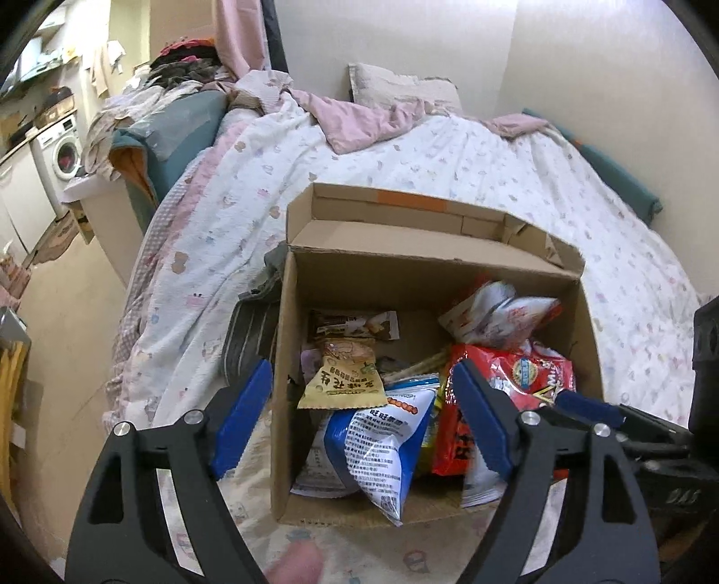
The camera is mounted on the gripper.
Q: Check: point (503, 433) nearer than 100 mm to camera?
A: Yes.
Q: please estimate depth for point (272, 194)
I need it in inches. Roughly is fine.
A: 17 in.
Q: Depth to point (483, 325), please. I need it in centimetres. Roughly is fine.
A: 21 cm.
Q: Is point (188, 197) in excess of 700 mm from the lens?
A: No.
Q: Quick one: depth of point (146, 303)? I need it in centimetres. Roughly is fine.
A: 26 cm.
